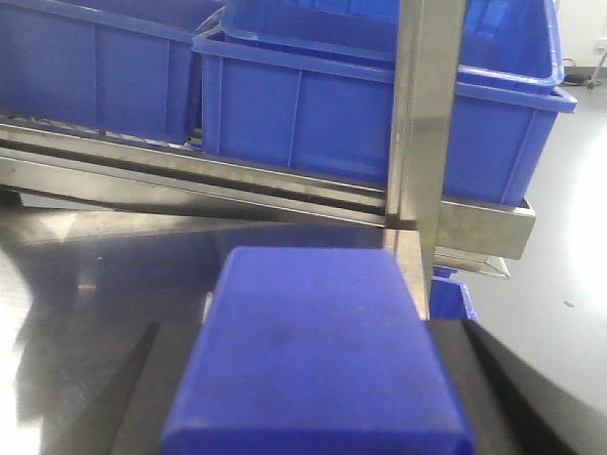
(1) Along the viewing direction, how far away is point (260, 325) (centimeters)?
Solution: Looks like 9.3 cm.
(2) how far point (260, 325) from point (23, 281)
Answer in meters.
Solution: approx 0.494 m
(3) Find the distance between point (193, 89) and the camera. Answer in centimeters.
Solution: The depth is 70.6 cm.
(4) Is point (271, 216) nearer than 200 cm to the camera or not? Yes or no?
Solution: yes
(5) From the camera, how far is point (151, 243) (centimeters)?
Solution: It's roughly 57.9 cm from the lens.
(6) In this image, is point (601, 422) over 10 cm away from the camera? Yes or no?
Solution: no
